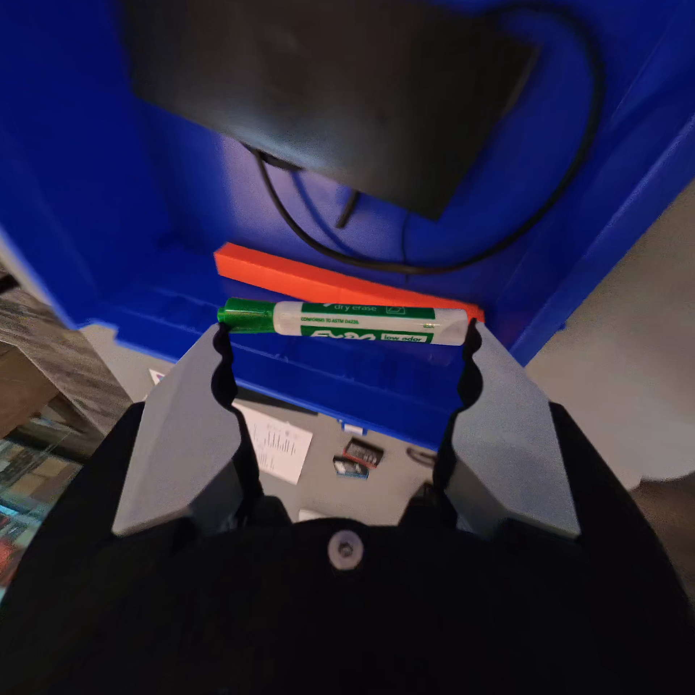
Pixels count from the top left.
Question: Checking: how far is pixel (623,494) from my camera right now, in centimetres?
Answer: 6.1cm

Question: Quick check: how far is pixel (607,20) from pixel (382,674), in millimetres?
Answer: 209mm

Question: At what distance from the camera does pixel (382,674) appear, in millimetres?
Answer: 37mm

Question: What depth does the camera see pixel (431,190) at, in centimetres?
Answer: 15.2cm

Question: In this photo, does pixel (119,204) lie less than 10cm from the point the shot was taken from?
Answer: No

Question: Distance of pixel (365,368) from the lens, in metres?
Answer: 0.195m

